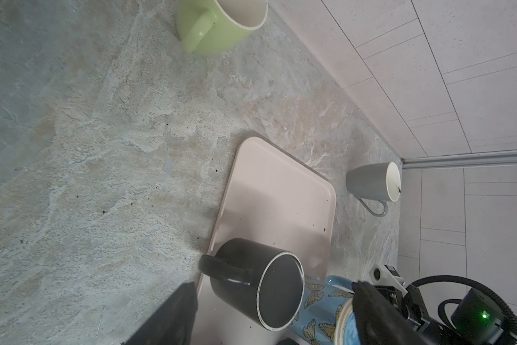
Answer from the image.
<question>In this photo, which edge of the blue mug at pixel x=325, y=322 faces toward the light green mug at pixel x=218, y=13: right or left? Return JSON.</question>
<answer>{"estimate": "left"}</answer>
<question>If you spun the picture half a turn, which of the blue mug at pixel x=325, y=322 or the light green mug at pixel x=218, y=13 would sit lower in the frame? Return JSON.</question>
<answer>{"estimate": "the light green mug"}</answer>
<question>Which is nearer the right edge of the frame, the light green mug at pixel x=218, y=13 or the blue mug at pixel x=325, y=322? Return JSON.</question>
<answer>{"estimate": "the blue mug"}</answer>
